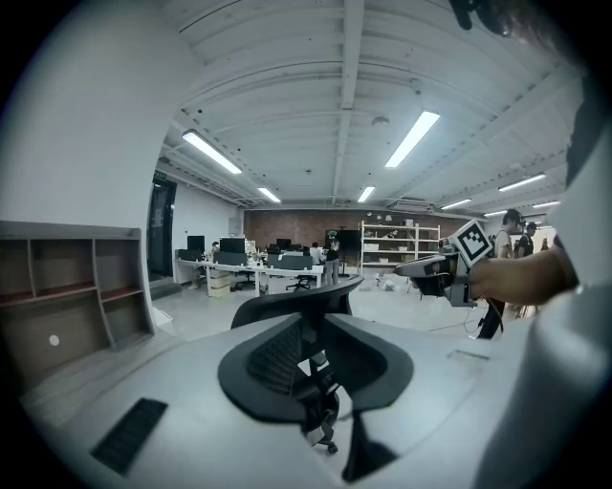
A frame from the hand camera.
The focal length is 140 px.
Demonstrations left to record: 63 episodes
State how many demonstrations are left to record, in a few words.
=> 63 episodes
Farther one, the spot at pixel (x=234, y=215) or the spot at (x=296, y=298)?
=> the spot at pixel (x=234, y=215)
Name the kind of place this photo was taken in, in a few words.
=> An open-plan office
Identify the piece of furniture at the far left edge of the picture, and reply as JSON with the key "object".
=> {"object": "shelf unit with compartments"}
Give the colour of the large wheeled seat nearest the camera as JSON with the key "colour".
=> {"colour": "black"}
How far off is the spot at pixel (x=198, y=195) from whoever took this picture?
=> 12.3 feet
